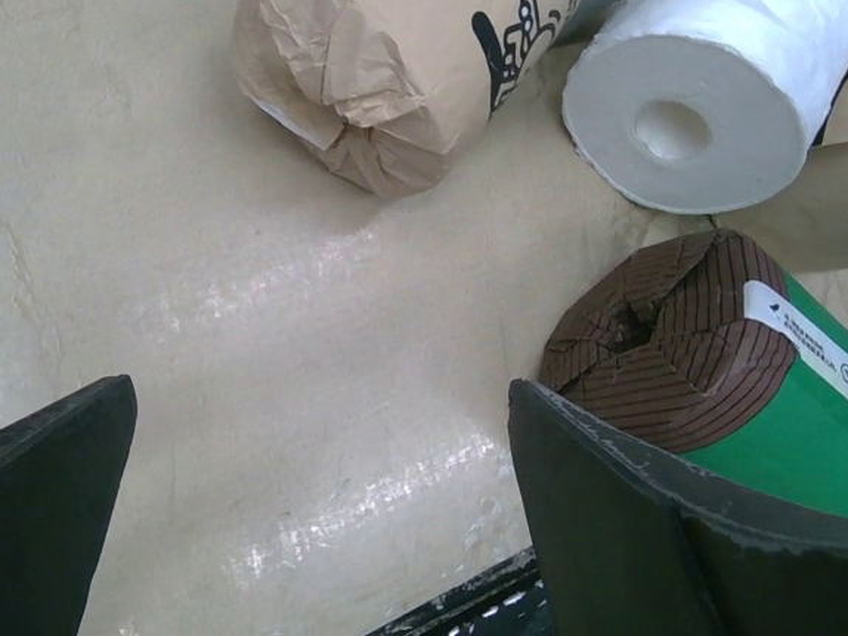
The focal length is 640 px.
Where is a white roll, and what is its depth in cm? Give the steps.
Location: (705, 75)
Edges: (619, 5), (829, 106)
Size in the image = sqrt((829 - 619)^2 + (106 - 5)^2) = 233 px
True size: about 10.0 cm
Distance = focal length * true size / size in the image = 640 * 10.0 / 233 = 27.5 cm
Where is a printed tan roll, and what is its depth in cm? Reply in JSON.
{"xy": [396, 19], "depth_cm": 21.4}
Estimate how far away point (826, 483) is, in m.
0.245
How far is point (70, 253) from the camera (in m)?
0.263
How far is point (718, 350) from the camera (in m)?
0.231
